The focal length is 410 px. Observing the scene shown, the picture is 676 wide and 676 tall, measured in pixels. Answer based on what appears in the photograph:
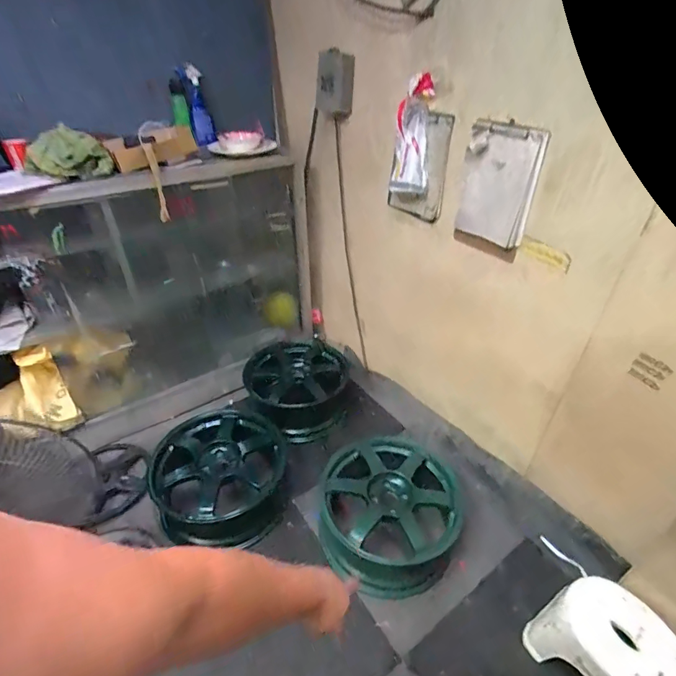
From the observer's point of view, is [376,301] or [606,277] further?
[376,301]

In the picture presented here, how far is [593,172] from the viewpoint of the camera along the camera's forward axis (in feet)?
3.33

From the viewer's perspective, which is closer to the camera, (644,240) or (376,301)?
(644,240)

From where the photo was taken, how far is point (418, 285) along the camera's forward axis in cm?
182.3

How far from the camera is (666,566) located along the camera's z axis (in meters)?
1.12

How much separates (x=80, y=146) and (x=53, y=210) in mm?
243

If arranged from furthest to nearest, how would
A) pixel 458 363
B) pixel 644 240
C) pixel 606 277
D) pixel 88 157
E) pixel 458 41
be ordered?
pixel 458 363 > pixel 88 157 > pixel 458 41 > pixel 606 277 > pixel 644 240

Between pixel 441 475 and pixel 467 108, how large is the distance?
4.134 ft

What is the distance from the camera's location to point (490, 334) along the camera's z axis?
1584 millimetres

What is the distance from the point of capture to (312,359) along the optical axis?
2024 millimetres

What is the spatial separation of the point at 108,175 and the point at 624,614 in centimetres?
200.8

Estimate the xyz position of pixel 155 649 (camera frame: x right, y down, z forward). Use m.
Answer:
(-0.131, 0.224, 0.297)

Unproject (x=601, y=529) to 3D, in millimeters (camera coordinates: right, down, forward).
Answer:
(813, 590, 1272)

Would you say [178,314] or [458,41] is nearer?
[458,41]

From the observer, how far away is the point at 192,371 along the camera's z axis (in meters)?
1.93

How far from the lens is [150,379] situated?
182.1cm

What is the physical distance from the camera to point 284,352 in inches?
81.45

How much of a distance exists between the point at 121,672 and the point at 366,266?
184.8cm

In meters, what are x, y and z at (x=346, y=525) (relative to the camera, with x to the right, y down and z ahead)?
(0.029, 0.612, 1.346)

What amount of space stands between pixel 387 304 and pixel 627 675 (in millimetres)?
1460

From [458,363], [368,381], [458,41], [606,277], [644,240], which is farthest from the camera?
[368,381]

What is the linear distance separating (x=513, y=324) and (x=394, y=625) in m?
1.06

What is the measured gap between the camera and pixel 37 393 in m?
1.64
